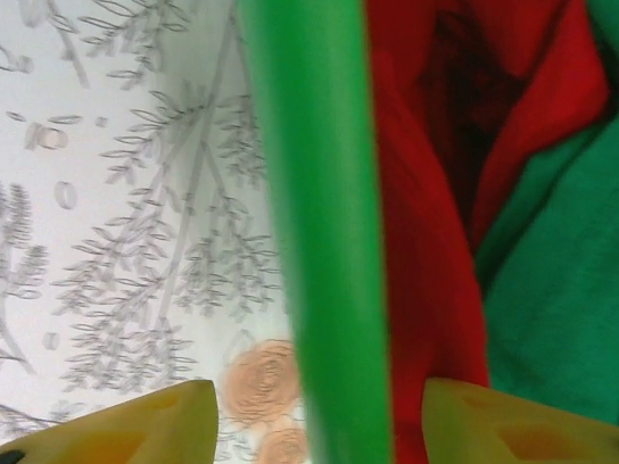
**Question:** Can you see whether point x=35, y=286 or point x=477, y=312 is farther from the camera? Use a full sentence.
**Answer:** Of the two, point x=35, y=286 and point x=477, y=312, the farther is point x=35, y=286.

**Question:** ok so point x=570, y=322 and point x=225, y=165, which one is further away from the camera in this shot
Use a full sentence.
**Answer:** Of point x=570, y=322 and point x=225, y=165, the one sitting further away is point x=225, y=165.

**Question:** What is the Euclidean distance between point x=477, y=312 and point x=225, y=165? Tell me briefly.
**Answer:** Point x=477, y=312 and point x=225, y=165 sit about 9.4 cm from each other.

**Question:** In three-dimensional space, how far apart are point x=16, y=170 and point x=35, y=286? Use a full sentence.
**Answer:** The vector from point x=16, y=170 to point x=35, y=286 has a length of 3.5 cm.

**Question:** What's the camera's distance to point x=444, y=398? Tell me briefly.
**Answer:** The camera's distance to point x=444, y=398 comes out to 8.0 cm.

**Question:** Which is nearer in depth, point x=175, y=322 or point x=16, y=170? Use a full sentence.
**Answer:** Between point x=175, y=322 and point x=16, y=170, the one that comes first in depth is point x=16, y=170.

